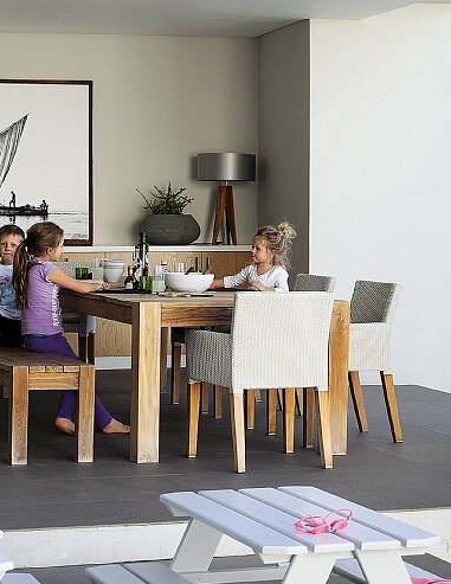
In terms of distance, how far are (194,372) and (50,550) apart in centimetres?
176

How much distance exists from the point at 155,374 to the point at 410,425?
215cm

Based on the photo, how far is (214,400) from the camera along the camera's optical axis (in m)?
8.73

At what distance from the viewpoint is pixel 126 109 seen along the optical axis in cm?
1119

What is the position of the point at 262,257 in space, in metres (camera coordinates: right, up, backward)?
(0.21, 0.20, -7.89)

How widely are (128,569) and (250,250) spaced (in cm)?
708

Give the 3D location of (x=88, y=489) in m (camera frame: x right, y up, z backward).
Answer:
(-0.59, -0.85, -6.12)

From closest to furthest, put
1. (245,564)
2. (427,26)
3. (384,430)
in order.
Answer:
(245,564)
(384,430)
(427,26)

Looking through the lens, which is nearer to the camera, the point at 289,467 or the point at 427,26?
the point at 289,467

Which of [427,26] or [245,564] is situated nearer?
[245,564]

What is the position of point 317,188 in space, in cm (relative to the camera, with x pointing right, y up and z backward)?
(68, 76, -1017)

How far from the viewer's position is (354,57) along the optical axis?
10174 mm

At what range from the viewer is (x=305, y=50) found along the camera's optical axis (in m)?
10.2

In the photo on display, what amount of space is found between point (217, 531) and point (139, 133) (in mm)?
7368

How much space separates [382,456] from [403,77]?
394cm

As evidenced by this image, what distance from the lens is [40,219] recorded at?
11.1 meters

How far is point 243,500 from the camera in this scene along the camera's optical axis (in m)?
4.09

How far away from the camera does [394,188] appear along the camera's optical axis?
10.3 meters

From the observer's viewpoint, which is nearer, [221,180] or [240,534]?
[240,534]

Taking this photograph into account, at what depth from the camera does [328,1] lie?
927 centimetres

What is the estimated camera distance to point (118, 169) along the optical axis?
1120cm

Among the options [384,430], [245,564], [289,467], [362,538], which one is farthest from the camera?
[384,430]

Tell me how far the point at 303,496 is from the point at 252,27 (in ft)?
23.3
